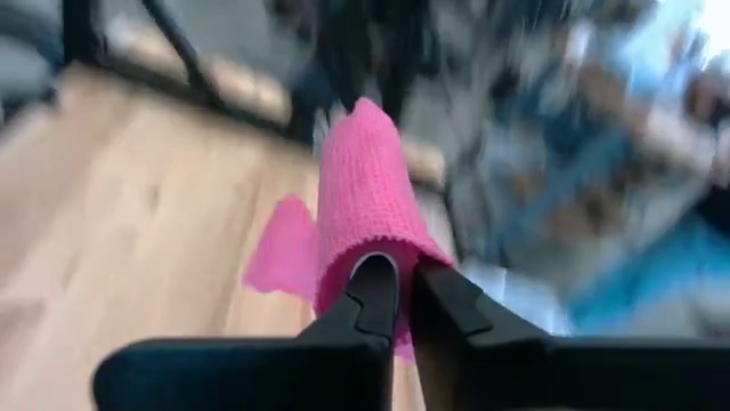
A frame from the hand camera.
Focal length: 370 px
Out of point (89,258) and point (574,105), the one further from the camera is point (574,105).
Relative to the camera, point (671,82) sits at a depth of 155 centimetres.
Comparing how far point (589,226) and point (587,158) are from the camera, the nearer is point (587,158).
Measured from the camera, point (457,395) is 6 centimetres away.
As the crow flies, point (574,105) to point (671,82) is 48 centimetres.
